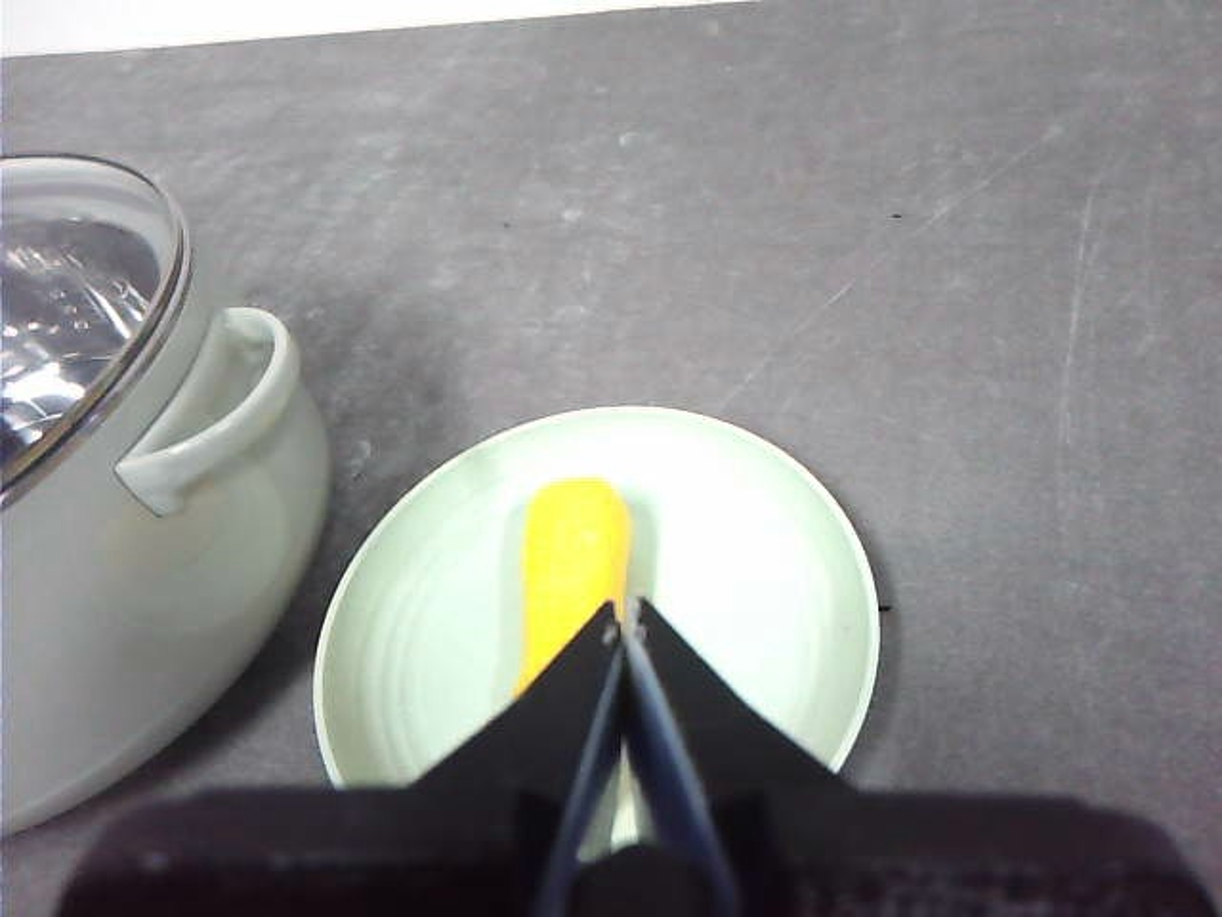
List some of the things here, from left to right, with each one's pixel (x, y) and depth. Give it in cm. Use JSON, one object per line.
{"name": "glass pot lid", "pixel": [92, 255], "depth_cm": 36.8}
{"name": "gray pot", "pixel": [163, 497], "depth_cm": 26.3}
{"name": "yellow object", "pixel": [579, 530], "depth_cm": 31.3}
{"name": "light green plate", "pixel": [739, 547], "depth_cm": 34.0}

